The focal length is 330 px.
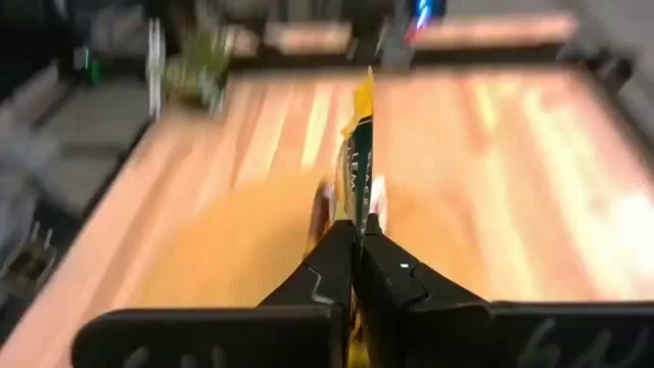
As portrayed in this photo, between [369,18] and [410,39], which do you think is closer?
[369,18]

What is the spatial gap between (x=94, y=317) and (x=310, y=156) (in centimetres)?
31.7

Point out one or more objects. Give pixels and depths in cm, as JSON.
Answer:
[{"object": "green-and-yellow tea sachet", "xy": [360, 153], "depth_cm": 10.1}]

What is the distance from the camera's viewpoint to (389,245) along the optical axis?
8.4 cm

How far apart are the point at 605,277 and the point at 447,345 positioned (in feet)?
1.302

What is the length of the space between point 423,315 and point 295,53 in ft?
2.145

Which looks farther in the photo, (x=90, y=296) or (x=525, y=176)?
(x=525, y=176)

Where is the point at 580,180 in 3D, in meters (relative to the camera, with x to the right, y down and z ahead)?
(0.318, -0.001, 0.408)

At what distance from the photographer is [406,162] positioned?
0.457 metres

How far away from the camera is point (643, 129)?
0.435m

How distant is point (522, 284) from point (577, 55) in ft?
1.463

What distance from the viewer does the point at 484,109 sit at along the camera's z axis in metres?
0.514

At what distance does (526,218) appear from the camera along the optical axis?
14.99 inches

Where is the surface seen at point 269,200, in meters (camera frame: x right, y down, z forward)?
(-0.073, 0.025, 0.432)

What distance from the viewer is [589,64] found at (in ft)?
1.778

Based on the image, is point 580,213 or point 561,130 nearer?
point 580,213

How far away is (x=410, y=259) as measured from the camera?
0.251ft

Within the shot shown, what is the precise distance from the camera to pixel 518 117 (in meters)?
0.495
